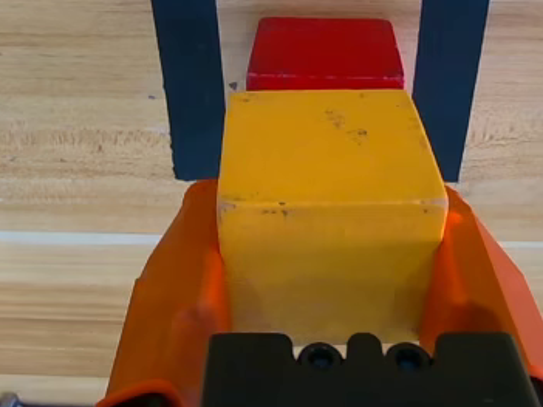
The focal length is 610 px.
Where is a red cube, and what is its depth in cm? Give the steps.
Location: (327, 54)
Opposite edges: (252, 54), (398, 54)
Span in the image = 398 - 252 = 146 px
Physical span ~ 3.9 cm
Depth = focal length * physical span / span in the image = 610 * 3.9 / 146 = 16.3 cm
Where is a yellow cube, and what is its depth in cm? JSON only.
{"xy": [330, 194], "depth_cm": 11.9}
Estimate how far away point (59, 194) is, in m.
0.229
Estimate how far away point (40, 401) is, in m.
0.305
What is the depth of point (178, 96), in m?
0.203
